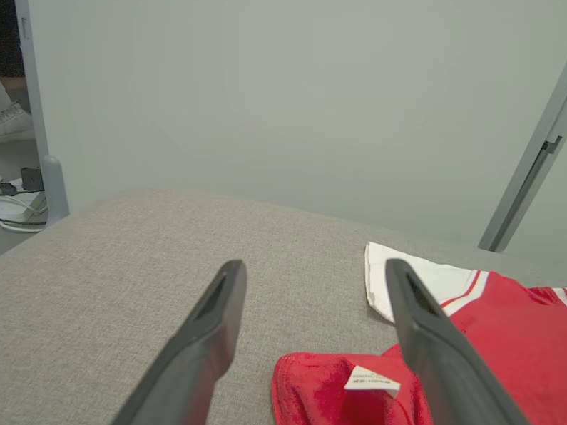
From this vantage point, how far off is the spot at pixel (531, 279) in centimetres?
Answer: 37.3 cm
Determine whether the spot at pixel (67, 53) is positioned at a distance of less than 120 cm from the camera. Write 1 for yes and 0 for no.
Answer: 1
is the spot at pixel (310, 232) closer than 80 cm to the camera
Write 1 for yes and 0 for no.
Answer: 1
